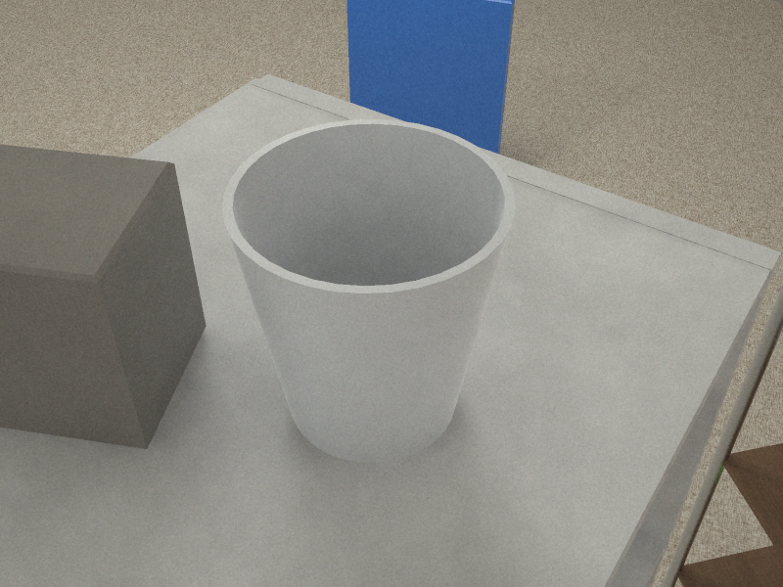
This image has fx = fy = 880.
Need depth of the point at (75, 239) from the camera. 26.1 cm
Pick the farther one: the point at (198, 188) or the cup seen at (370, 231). the point at (198, 188)
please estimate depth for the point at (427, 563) 26.9 cm
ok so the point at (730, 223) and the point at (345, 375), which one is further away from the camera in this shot the point at (730, 223)
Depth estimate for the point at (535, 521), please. 28.0 cm
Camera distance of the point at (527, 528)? 27.8 cm
